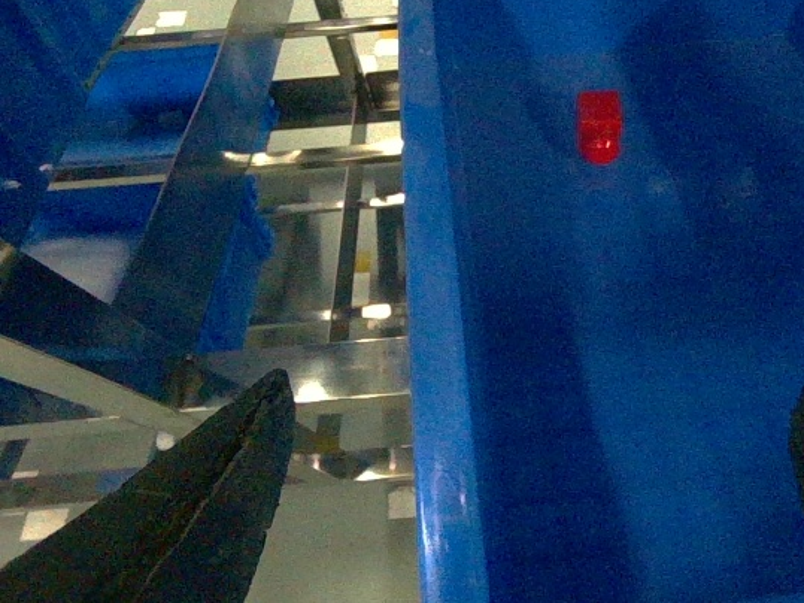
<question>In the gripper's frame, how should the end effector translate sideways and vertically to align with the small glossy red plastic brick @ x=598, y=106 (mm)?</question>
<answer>Right 71 mm, then down 61 mm.</answer>
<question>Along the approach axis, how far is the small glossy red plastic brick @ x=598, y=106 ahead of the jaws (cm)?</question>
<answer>38.2 cm.</answer>
